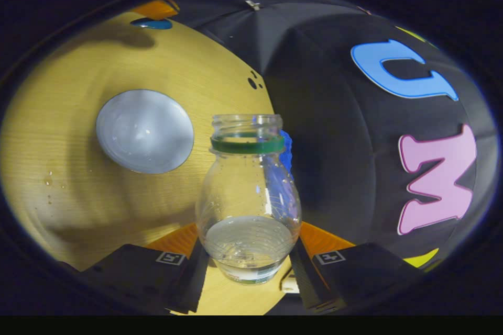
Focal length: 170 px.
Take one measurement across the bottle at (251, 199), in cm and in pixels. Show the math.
Actual span ≈ 5.8 cm
Opposite edges: (198, 199), (298, 199)
Span in pixels = 298 − 198 = 100 px
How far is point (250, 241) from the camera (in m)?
0.089
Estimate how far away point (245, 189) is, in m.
0.086
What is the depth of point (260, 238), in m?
0.089
